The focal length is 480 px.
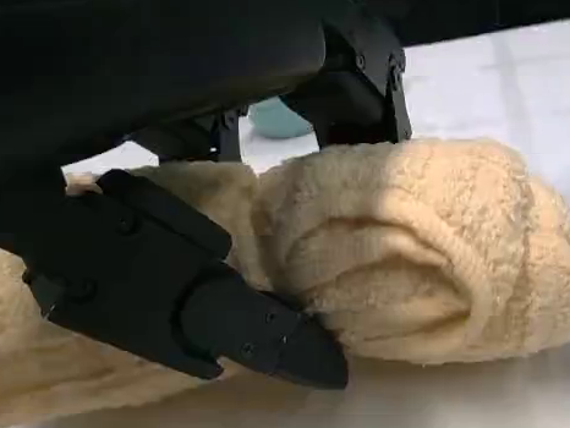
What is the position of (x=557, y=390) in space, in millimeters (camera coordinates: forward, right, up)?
(123, 72, -47)

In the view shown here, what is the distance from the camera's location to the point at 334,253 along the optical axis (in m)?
0.11

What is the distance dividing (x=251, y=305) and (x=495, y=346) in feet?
0.20

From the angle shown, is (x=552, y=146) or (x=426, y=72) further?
(x=426, y=72)

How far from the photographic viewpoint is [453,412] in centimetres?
12.9

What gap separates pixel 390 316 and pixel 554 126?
187 millimetres

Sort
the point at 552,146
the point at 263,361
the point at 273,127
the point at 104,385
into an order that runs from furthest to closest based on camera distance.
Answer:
1. the point at 273,127
2. the point at 552,146
3. the point at 104,385
4. the point at 263,361

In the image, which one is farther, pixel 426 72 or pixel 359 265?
pixel 426 72

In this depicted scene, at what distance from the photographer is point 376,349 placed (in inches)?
4.69

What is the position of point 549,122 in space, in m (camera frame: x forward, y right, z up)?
(0.242, 0.141, 0.049)

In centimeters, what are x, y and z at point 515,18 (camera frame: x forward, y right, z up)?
(67.2, 34.1, 29.1)

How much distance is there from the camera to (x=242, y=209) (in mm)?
118

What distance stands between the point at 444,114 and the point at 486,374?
19.7cm

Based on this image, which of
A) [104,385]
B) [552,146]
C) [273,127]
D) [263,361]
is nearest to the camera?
[263,361]

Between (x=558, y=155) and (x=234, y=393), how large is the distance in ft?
0.58

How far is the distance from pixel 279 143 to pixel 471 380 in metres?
0.23

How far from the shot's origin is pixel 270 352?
4.04 inches

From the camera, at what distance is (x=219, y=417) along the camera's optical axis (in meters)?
0.15

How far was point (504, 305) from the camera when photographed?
104 mm

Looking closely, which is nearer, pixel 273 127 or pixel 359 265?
pixel 359 265

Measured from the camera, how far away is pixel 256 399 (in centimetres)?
15.6

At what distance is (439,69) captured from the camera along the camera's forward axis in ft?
1.20

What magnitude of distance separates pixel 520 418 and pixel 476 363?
2.1 centimetres
